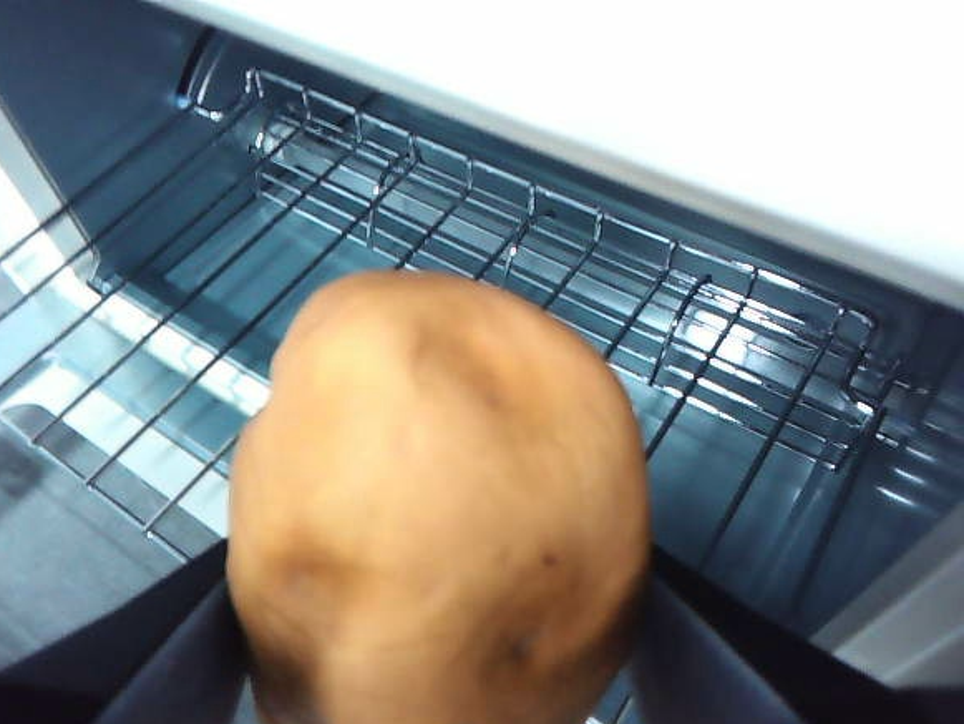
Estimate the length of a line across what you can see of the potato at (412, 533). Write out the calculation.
Actual size: about 5.5 cm
Edges: (229, 533), (649, 533)
Apparent size = 649 - 229 = 420 px
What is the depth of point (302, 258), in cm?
29.8
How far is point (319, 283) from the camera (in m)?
0.289
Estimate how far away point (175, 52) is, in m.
0.269
